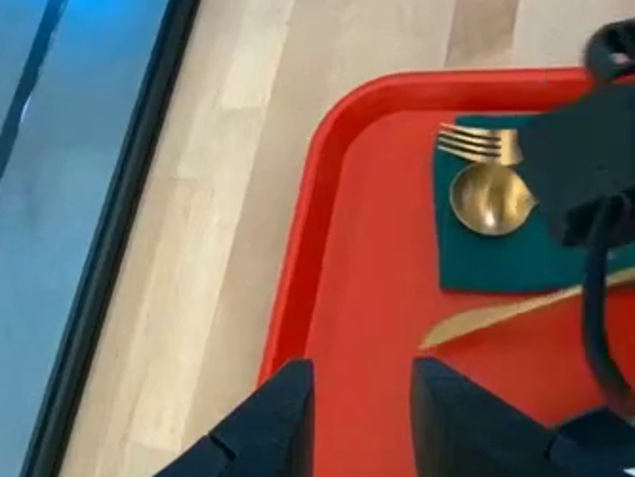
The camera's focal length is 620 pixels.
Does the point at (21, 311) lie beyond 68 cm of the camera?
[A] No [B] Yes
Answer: B
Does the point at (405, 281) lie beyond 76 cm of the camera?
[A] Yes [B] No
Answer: B
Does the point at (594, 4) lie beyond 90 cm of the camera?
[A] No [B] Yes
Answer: A
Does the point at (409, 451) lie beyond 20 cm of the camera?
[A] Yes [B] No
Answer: A
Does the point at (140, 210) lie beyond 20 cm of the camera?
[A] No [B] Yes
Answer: B
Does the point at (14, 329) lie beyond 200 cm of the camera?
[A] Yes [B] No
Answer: B
